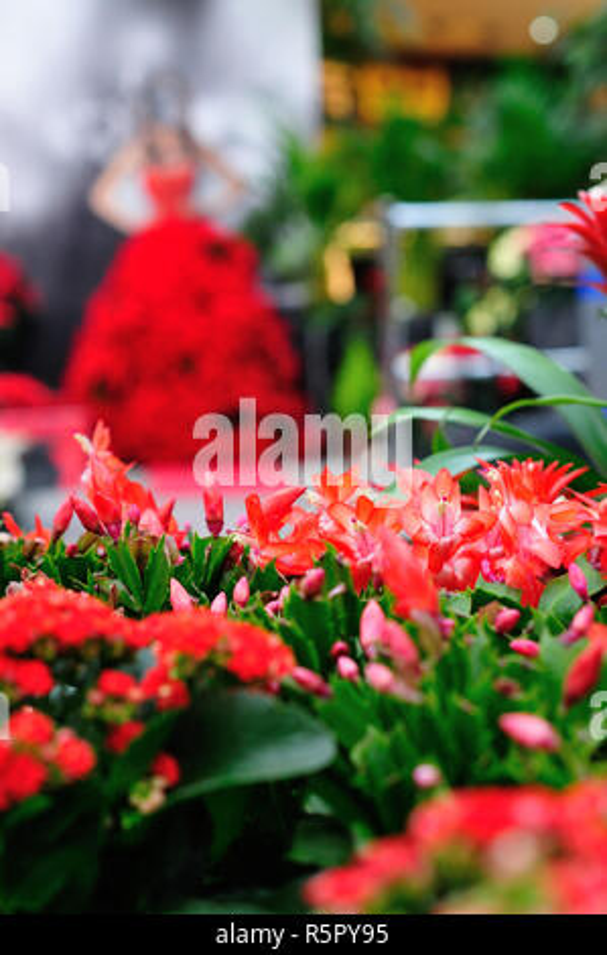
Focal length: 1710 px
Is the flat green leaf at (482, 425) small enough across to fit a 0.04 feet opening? no
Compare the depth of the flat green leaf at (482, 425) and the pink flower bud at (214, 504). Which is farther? the flat green leaf
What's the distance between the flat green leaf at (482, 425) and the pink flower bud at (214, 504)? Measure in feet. roughly 1.2 feet
